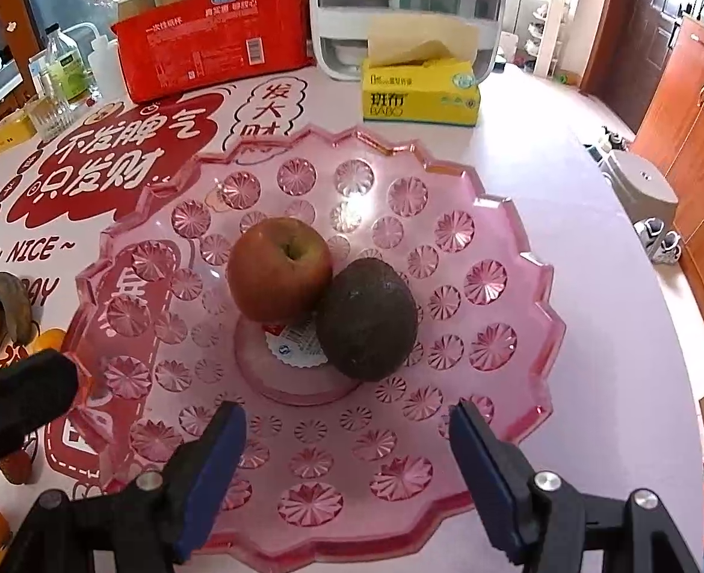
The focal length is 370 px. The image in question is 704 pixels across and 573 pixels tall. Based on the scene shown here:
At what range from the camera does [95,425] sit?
0.135 m

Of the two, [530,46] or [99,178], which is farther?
[530,46]

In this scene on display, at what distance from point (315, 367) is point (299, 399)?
0.023m

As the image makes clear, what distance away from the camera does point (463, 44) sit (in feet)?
1.125

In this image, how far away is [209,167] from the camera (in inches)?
9.71

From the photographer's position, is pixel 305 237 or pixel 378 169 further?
pixel 378 169

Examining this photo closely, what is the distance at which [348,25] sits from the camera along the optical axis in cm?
37.5

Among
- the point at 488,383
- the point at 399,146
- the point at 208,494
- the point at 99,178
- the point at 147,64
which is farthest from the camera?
the point at 147,64

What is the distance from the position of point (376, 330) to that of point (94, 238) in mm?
299

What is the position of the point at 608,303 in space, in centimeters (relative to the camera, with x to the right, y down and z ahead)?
(21.5, 1.1, 25.3)

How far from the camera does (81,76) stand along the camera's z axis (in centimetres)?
48.9

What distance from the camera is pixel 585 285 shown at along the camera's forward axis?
10.36 inches

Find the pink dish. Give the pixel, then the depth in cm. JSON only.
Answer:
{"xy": [496, 232], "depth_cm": 21.3}

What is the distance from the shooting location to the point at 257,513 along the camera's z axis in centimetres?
13.0

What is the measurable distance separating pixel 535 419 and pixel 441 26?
0.405 m

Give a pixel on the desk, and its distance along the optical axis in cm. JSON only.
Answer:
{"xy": [574, 166], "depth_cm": 35.9}

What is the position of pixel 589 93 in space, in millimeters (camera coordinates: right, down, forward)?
(1947, -1628, 2259)

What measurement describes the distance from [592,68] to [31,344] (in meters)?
3.391

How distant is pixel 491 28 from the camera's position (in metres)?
0.362
